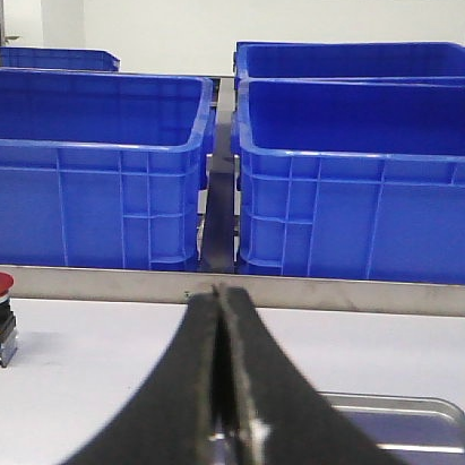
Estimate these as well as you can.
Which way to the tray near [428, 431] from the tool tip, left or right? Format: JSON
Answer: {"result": "right"}
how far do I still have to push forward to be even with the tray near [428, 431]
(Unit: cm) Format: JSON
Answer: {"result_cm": 22.9}
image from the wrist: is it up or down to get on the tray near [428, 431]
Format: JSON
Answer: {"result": "down"}
